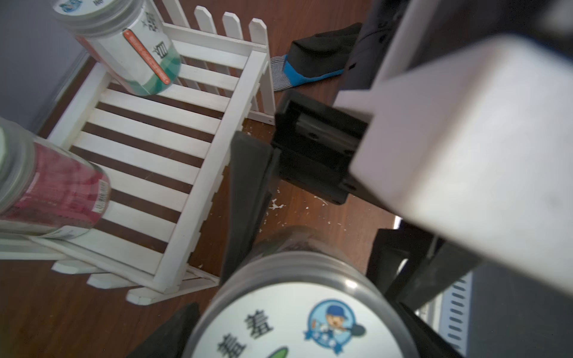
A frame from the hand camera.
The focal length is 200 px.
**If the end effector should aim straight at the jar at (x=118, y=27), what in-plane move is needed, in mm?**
Shift 161 mm left and 134 mm up.

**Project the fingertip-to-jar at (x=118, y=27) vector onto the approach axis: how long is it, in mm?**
About 177 mm, forward only.

